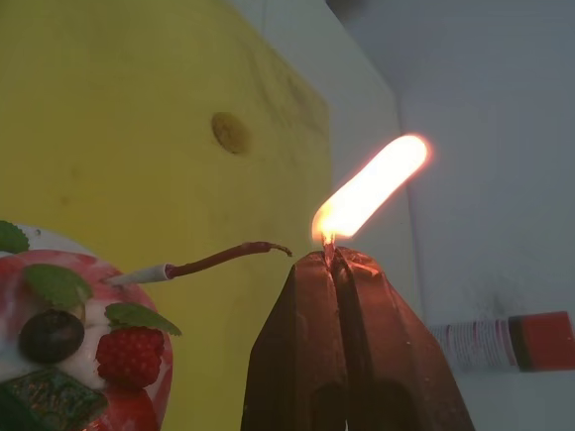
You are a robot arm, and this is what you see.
From this vantage point, how far off is point x=558, y=363 in centimetres? Answer: 39.9
Compute the depth of point x=346, y=294 in camera coordinates. [centimetres] Answer: 7.8
Give me the range from the camera to point x=433, y=262. [centimetres] Answer: 61.6
Give me the range from the camera to point x=56, y=195. [centimetres] Answer: 19.4
Depth reading at point x=322, y=167 in centimetres? Answer: 44.1
Can you tell how far point x=52, y=385 is from the camera in centimetres? Answer: 9.7
Along the viewing direction, how far away is point x=105, y=304 in centimetres? Answer: 12.0
Straight-line distance, point x=52, y=385 to point x=558, y=363 in centimetres? Answer: 47.2
